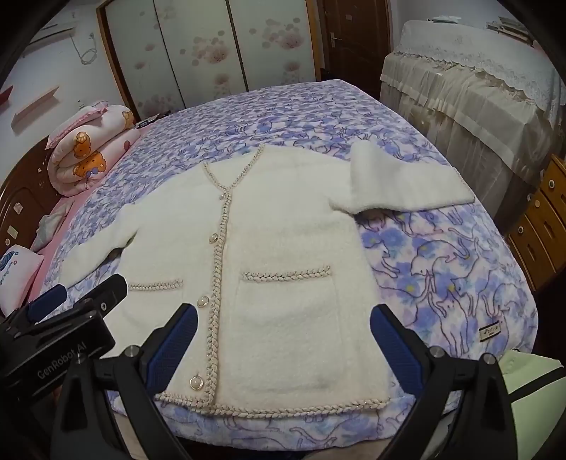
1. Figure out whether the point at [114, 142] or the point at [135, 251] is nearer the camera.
The nearer one is the point at [135, 251].
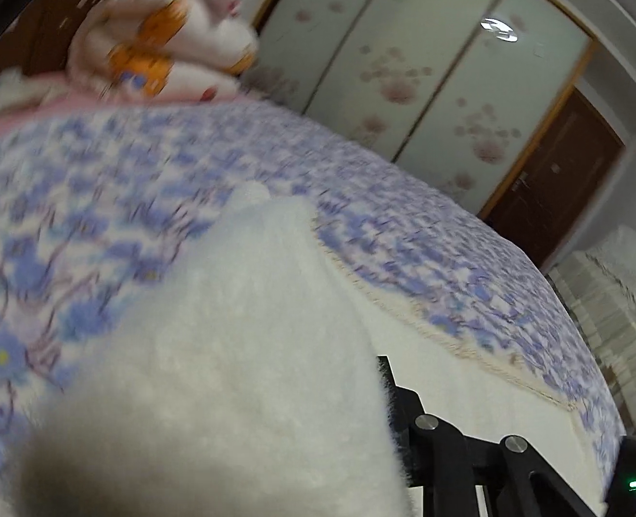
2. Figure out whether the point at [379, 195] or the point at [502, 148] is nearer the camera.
The nearer one is the point at [379, 195].
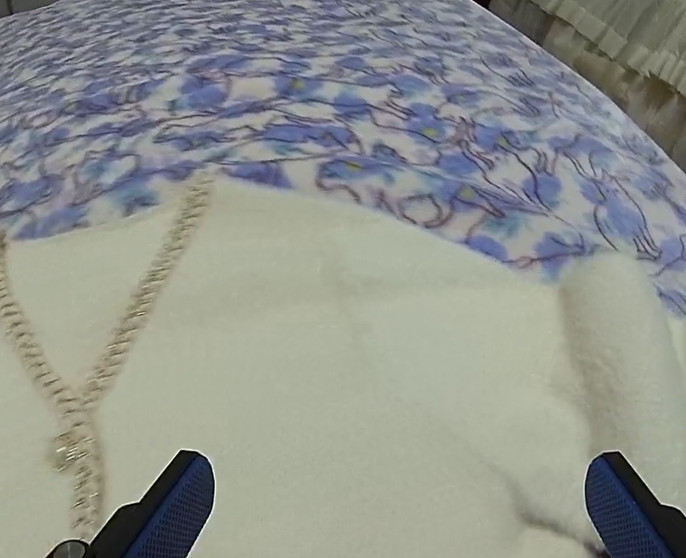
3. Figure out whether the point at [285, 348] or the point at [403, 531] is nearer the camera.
The nearer one is the point at [403, 531].
